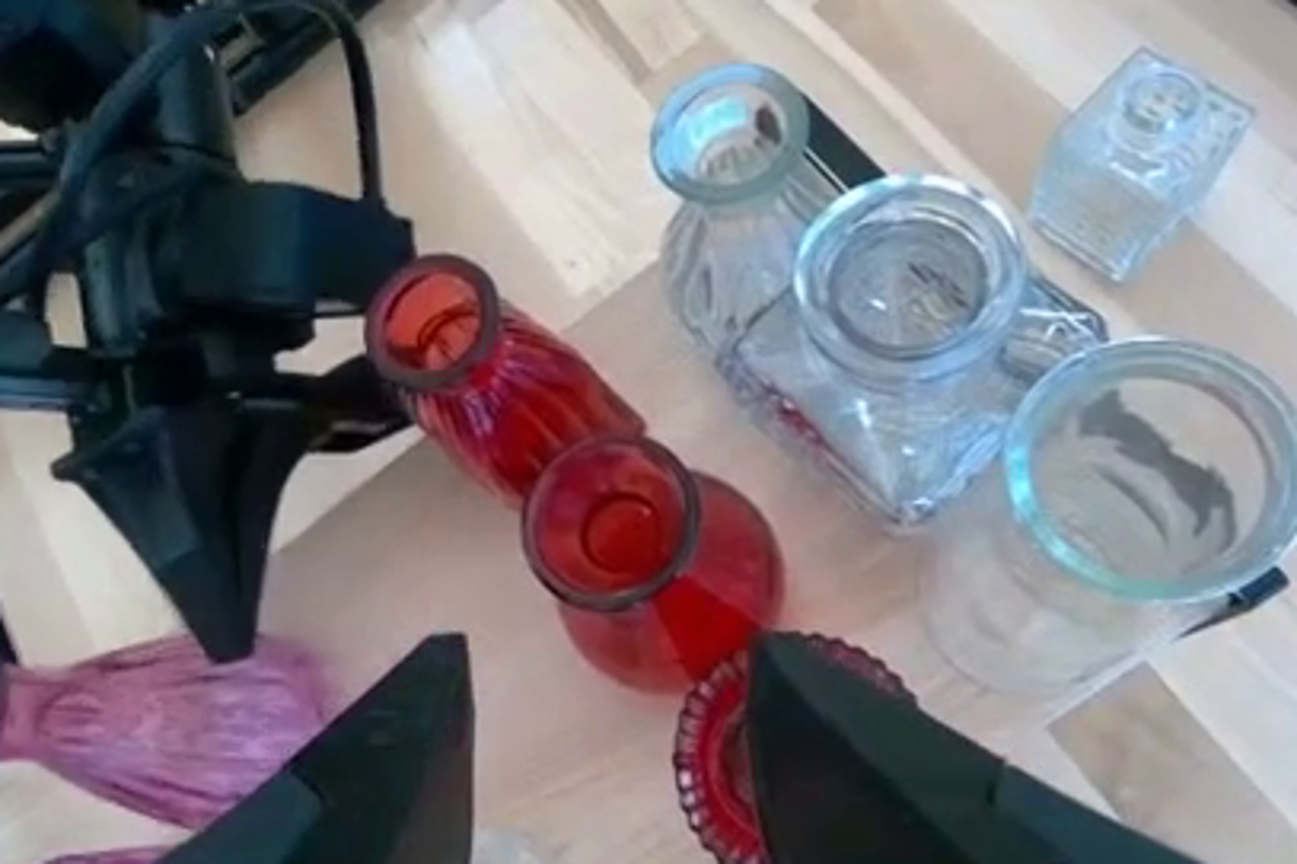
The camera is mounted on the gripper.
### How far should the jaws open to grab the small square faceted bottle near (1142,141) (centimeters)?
Maybe 6.2 cm.

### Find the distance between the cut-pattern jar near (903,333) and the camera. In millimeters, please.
The cut-pattern jar near (903,333) sits about 219 mm away.

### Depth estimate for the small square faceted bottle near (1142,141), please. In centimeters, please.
I'd estimate 40.4 cm.

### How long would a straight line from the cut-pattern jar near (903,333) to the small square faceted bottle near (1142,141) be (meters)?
I get 0.269 m.

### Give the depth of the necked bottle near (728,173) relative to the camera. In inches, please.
The necked bottle near (728,173) sits about 9.7 in away.

